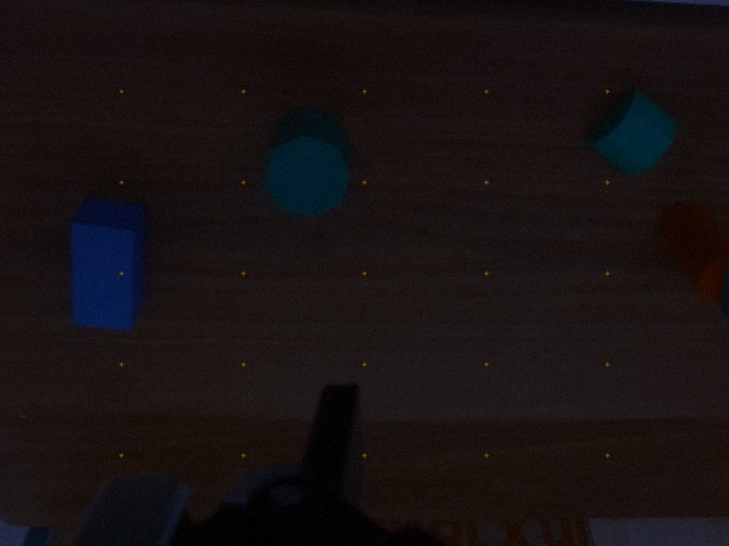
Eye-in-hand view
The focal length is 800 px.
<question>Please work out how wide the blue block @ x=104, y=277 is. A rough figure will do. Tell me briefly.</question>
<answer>I'd say 3 cm.</answer>
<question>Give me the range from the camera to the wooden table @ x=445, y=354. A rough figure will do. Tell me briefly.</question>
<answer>Close to 48 cm.</answer>
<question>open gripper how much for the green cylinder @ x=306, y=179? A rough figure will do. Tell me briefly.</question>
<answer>Close to 4 cm.</answer>
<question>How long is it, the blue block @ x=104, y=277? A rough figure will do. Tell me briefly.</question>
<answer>It's about 6 cm long.</answer>
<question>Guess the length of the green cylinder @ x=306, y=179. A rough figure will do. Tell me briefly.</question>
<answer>I'd say 5 cm.</answer>
